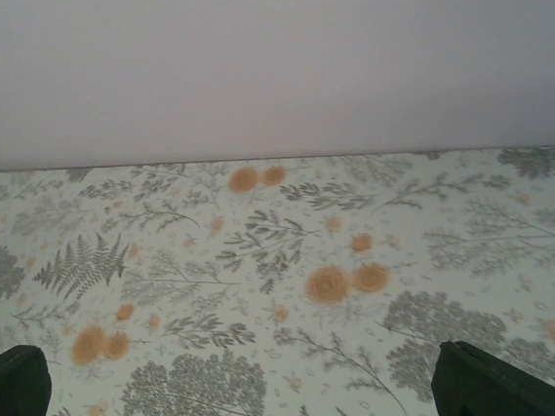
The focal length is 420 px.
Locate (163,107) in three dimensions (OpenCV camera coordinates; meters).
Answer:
(-0.137, -0.120, 0.491)

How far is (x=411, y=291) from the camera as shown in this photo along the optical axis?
0.378 meters

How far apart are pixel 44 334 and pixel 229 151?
324 millimetres

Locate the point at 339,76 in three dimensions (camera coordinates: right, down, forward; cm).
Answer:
(5.7, -12.2, 39.9)

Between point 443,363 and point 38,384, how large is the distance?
9.2cm

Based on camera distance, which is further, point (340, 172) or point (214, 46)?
point (340, 172)

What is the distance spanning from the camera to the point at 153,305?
0.457m

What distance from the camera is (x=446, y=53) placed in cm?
35.6

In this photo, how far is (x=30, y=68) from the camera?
0.479 meters

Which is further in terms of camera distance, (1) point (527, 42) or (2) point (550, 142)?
(2) point (550, 142)

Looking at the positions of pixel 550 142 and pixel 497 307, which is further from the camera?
pixel 550 142

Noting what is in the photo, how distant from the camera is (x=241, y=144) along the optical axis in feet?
1.705

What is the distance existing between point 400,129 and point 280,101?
0.125 meters

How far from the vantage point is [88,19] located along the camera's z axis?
0.398m

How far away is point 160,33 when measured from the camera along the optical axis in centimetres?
39.5

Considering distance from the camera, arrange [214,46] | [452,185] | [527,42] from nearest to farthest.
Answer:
[527,42]
[214,46]
[452,185]

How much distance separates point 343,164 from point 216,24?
0.204m

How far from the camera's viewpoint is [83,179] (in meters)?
0.633

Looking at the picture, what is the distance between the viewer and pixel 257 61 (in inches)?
15.84

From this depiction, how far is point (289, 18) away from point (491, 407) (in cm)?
34.0

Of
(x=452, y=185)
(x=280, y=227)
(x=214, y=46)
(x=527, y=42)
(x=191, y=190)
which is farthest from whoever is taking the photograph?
(x=191, y=190)

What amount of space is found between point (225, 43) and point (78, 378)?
384 mm

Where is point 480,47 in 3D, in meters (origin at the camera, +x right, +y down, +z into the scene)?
(0.158, -0.126, 0.346)
